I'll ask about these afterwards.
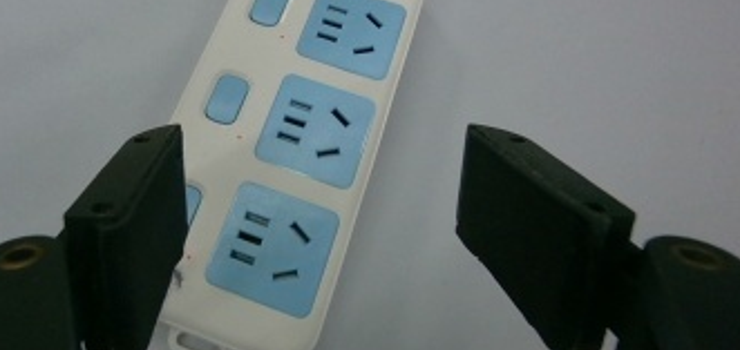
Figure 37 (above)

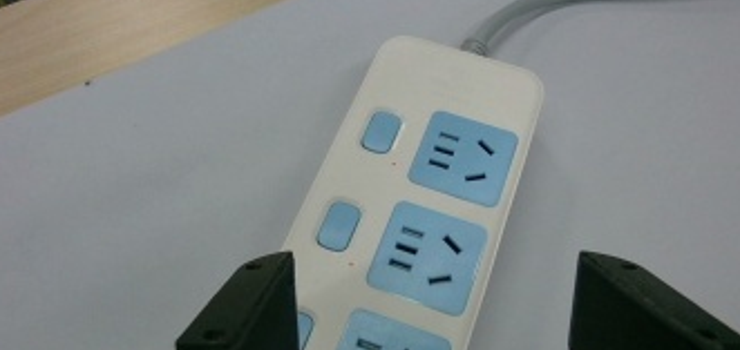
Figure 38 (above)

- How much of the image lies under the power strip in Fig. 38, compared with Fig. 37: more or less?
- Less
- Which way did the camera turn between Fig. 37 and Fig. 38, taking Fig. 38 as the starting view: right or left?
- Right
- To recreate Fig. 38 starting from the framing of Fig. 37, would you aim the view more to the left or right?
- Left
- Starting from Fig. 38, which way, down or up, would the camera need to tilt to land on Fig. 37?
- Down
